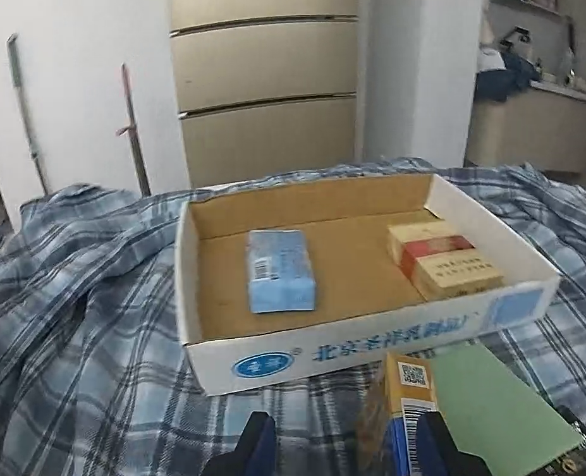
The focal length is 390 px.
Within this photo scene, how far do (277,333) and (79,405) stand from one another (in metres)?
0.121

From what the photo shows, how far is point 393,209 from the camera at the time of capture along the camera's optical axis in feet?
1.221

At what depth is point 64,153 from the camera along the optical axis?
1.436 m

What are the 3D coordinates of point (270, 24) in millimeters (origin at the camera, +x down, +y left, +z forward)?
(-606, 80, 976)

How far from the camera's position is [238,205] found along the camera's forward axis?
33.9cm

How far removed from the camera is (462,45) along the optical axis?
117.5 cm

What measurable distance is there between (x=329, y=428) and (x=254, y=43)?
1053 mm

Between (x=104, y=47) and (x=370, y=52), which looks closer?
(x=104, y=47)

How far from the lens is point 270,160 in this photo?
46.44 inches

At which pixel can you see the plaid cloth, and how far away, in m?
(62, 401), 0.199 m

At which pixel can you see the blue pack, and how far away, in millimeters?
(280, 272), 251 millimeters

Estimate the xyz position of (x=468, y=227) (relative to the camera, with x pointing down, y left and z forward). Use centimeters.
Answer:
(-1.4, -15.2, 31.8)

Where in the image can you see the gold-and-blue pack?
(404, 464)

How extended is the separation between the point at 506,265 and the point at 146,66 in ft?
5.000

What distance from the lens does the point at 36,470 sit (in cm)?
15.4

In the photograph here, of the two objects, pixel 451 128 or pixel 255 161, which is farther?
pixel 451 128

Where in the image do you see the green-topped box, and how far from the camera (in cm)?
(499, 420), 15.0 cm

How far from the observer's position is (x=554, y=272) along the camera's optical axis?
0.218 meters

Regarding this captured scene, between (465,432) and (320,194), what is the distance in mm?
247

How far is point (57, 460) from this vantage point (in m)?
0.163

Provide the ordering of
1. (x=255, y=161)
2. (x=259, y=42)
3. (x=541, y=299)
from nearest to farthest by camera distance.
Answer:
(x=541, y=299)
(x=259, y=42)
(x=255, y=161)

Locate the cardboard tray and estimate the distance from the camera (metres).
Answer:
(366,351), 0.201 metres
